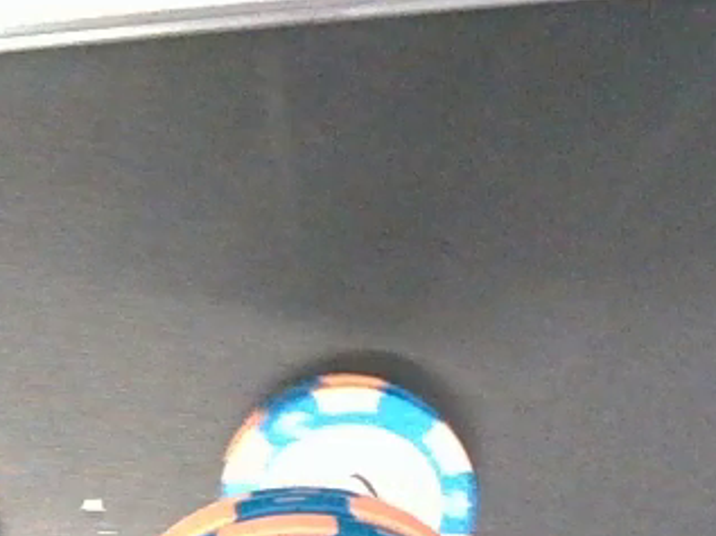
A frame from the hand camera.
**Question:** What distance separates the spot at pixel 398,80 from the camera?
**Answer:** roughly 13.6 cm

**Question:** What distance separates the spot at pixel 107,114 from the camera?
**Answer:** roughly 13.0 cm

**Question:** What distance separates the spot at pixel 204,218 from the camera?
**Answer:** roughly 13.5 cm

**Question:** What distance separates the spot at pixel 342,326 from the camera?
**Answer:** roughly 14.0 cm

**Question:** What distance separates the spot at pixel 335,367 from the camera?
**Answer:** roughly 14.1 cm

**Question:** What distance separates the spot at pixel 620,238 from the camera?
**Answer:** roughly 14.4 cm

